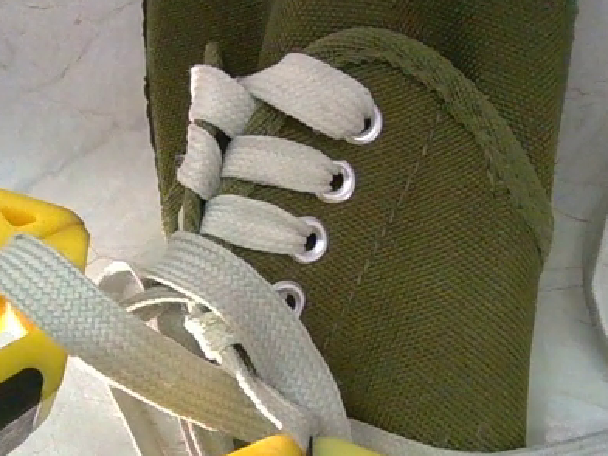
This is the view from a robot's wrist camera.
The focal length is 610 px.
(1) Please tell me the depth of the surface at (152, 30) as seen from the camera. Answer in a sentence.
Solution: From the lens, the surface at (152, 30) is about 6.0 inches away.
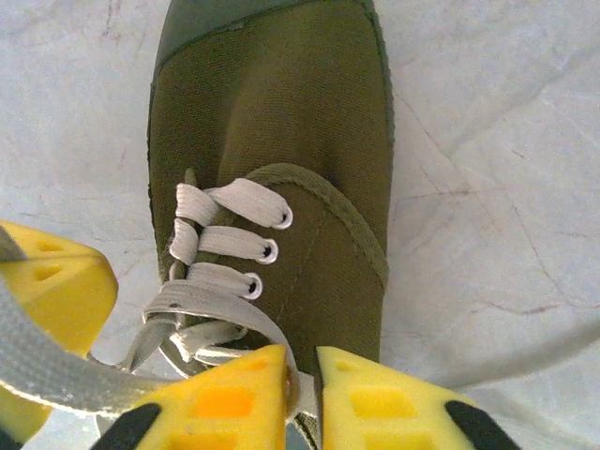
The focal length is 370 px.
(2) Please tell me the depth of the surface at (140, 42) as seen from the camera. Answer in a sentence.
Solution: From the lens, the surface at (140, 42) is about 7.4 inches away.
